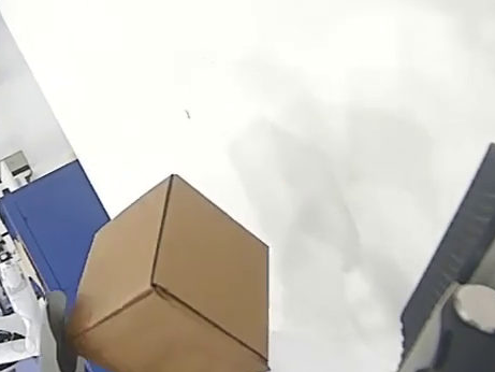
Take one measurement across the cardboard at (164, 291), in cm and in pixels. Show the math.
True size ≈ 12.2 cm
Edge pixels: (95, 237), (264, 371)
Size in pixels = √((264 - 95)² + (371 - 237)²) = 216 px
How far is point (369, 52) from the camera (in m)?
0.233
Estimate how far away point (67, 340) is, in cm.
28.2
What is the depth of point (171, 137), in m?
0.473
